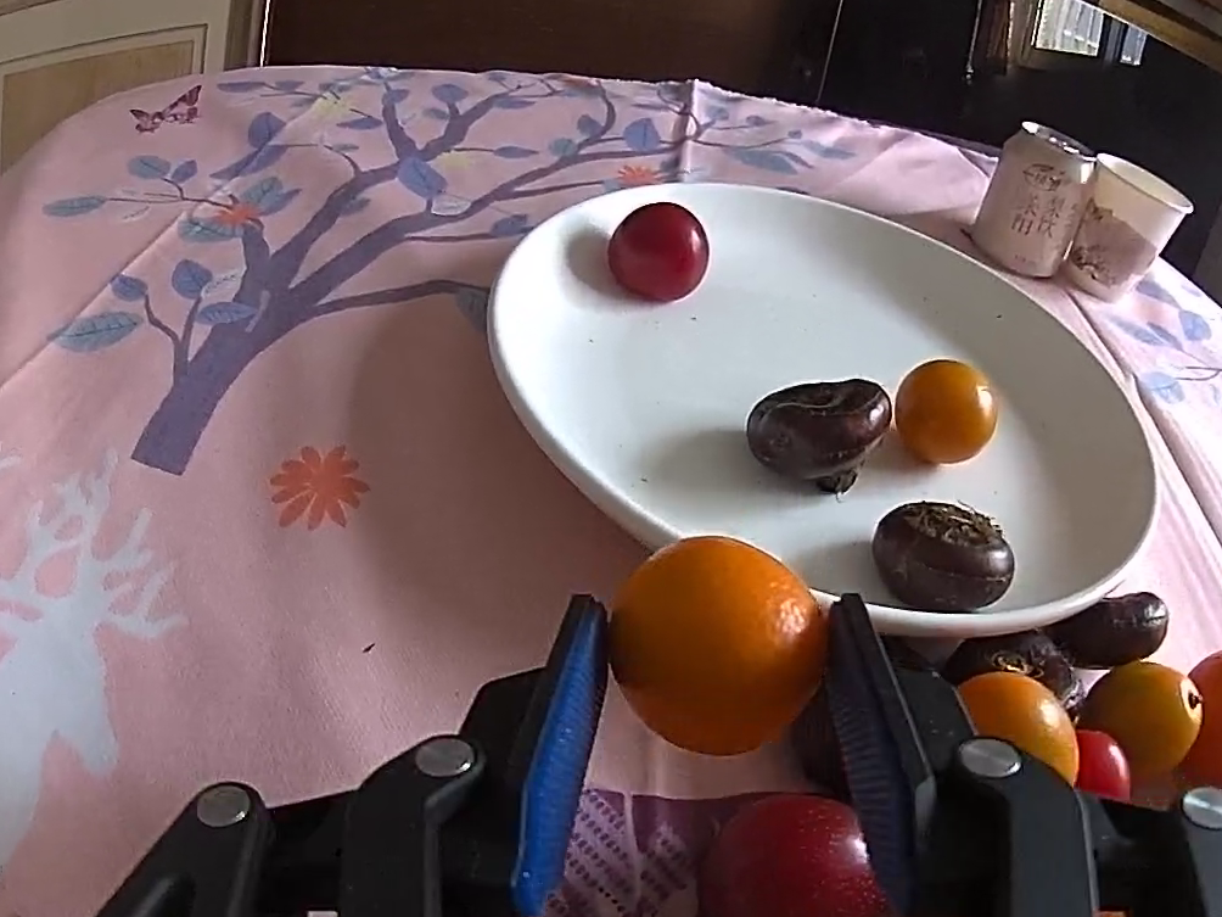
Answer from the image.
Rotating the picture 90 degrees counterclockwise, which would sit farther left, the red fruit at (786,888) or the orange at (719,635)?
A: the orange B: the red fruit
A
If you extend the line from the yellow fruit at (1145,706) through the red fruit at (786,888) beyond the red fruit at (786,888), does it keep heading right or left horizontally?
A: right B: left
B
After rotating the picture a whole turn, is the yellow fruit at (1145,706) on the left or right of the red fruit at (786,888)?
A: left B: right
B
